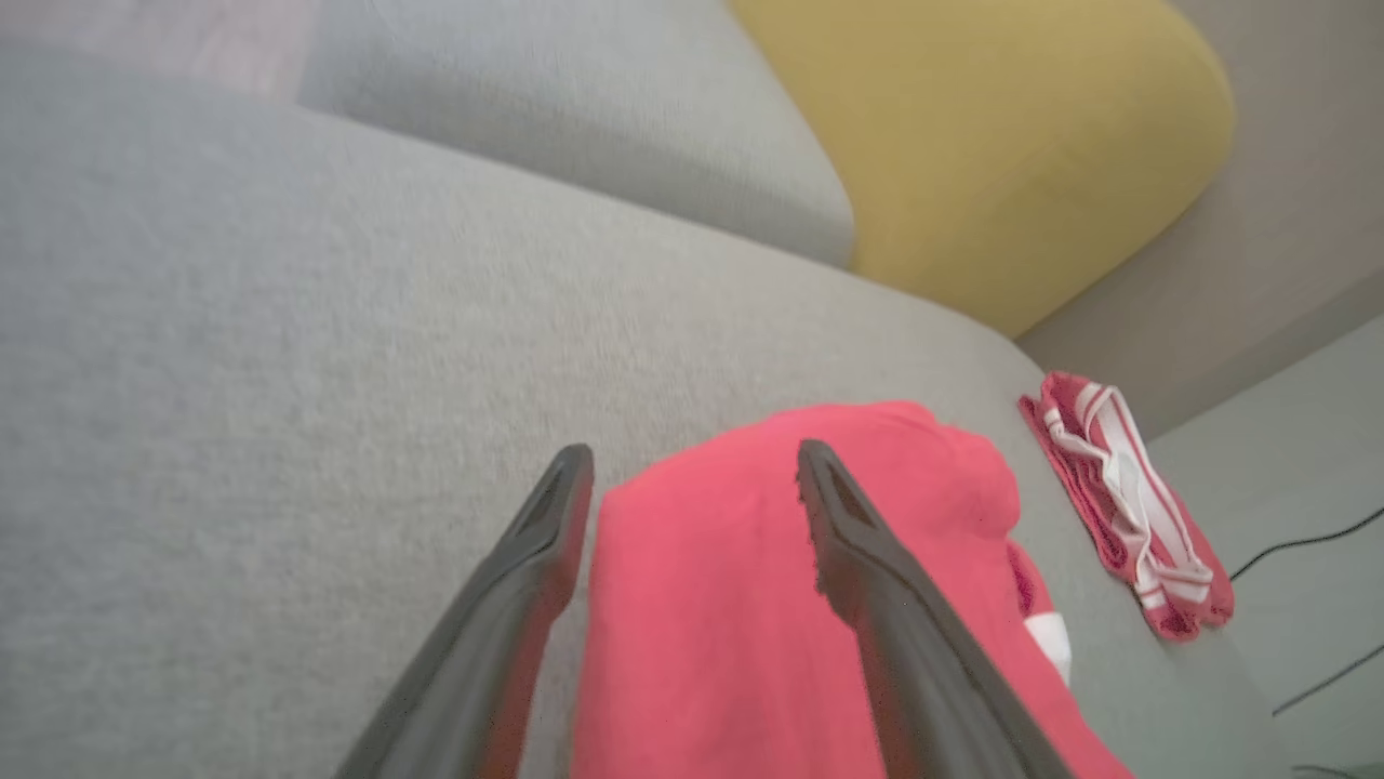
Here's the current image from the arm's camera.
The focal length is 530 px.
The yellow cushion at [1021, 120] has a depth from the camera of 55.0 cm.
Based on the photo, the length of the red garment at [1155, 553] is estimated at 19.2 cm.
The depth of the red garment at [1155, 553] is 34.6 cm.
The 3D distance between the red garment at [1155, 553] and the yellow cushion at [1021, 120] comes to 45.8 cm.
